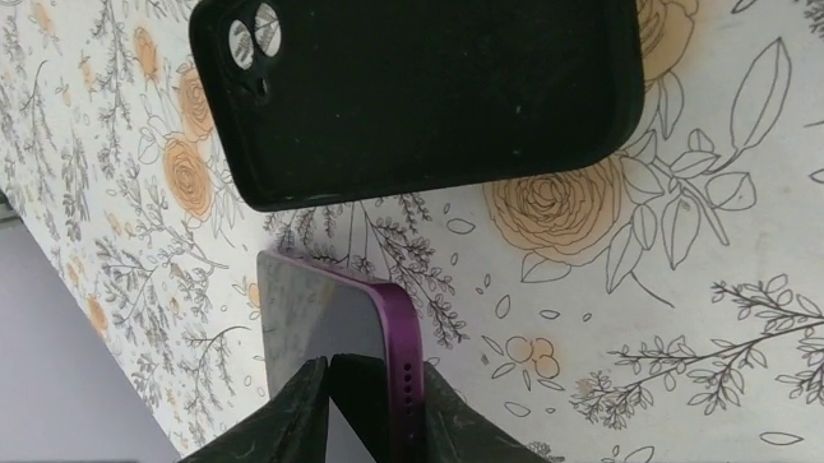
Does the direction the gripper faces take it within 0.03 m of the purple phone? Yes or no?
yes

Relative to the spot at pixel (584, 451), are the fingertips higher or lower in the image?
higher

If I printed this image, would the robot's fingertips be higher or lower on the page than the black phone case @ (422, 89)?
lower

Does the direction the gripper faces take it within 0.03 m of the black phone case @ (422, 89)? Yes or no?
no

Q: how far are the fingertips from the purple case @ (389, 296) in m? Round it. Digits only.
0.04

